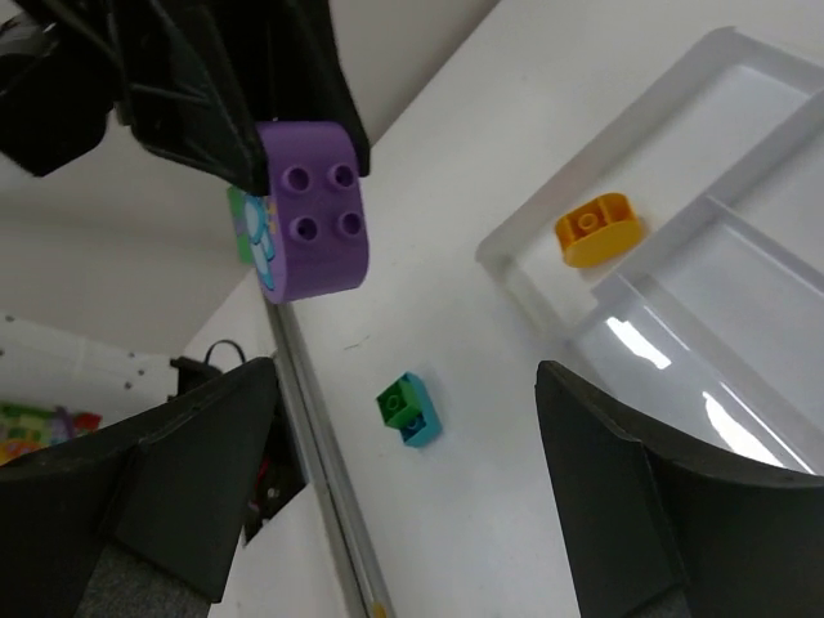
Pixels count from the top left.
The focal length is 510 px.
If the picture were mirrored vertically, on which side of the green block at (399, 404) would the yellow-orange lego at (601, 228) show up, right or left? right
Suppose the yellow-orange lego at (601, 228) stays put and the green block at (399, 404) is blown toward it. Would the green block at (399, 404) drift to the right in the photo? yes
